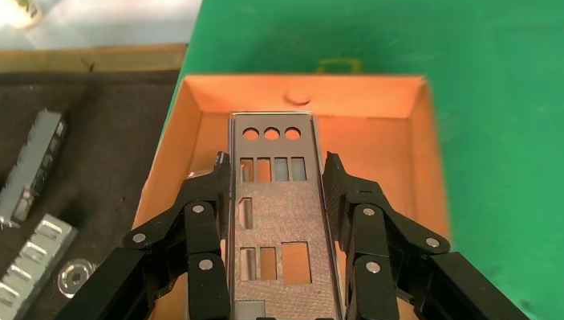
- box floor pixel: (371, 141)
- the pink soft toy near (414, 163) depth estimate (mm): Not visible.
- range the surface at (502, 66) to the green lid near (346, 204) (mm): No green lid in view.
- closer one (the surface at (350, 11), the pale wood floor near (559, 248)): Not in the image.
